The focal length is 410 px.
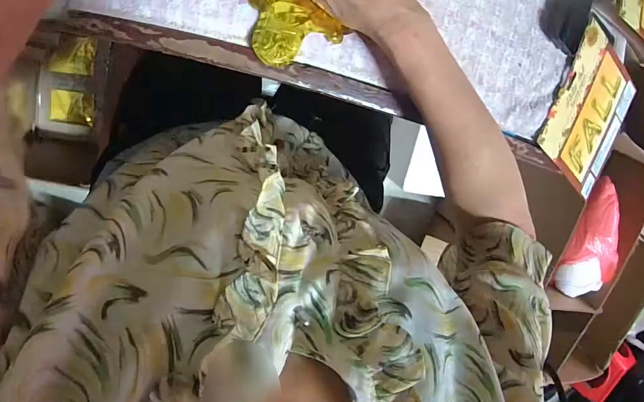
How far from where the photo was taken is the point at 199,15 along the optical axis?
304 millimetres

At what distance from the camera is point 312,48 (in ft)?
1.125

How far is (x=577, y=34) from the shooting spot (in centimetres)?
41.0

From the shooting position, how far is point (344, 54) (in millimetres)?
353

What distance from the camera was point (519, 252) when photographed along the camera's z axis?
32.8cm

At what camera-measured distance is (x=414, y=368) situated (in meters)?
0.206

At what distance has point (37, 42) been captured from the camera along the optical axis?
0.853 ft

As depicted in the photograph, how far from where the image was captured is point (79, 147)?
0.940 meters

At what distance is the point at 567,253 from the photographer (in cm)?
93.4
